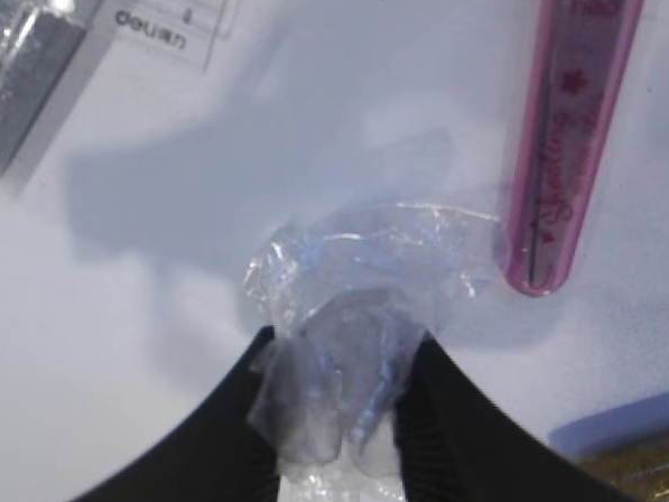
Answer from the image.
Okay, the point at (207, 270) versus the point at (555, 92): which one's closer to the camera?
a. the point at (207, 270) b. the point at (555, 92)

b

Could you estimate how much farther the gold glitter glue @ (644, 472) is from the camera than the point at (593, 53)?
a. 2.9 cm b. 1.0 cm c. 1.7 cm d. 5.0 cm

a

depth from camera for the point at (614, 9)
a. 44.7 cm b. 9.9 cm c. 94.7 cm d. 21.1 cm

b

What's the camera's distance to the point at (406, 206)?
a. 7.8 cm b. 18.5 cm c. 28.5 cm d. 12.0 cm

d

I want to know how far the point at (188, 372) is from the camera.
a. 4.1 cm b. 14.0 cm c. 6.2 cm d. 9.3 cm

b

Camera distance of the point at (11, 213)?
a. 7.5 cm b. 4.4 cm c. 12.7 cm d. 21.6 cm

c

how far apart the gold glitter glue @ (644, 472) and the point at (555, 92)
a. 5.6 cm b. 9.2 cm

b

